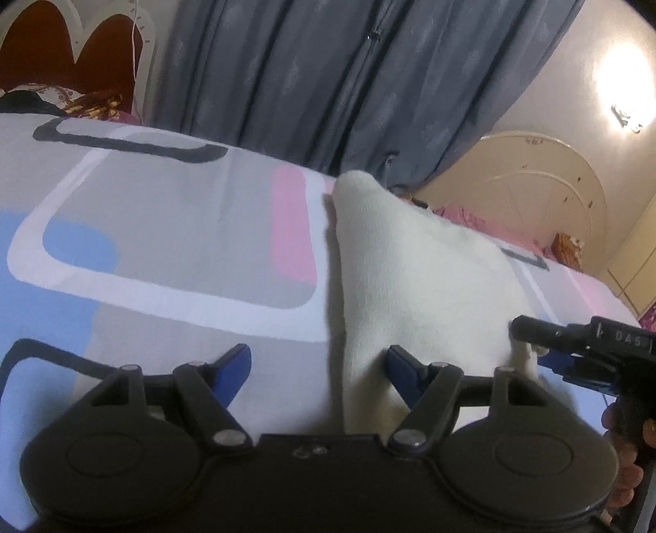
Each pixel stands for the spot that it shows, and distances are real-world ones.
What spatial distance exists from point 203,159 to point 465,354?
28.2cm

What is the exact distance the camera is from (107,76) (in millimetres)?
773

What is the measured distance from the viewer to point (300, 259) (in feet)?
0.71

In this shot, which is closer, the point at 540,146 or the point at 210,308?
the point at 210,308

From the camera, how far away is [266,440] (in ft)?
0.20

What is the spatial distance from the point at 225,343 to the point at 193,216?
4.25 inches

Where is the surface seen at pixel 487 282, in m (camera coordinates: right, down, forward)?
(0.138, 0.002, 0.228)

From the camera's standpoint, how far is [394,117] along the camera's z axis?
1002 millimetres

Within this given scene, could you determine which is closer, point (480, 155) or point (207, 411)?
point (207, 411)

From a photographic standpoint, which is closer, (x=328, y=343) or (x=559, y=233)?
(x=328, y=343)

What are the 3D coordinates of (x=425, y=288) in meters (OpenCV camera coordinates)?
(0.067, 0.005, 0.189)

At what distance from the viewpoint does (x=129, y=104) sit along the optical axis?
893 mm

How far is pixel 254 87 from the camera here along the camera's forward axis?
91.9 centimetres

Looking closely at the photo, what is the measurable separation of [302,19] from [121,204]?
1014 millimetres

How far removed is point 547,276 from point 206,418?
54.9cm

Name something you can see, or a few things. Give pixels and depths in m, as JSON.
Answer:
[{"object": "small cream knitted garment", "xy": [414, 279], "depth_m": 0.187}, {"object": "pastel-patterned bed", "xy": [164, 230], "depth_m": 0.187}]

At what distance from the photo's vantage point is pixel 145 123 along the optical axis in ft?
3.17

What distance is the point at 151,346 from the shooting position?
0.429ft
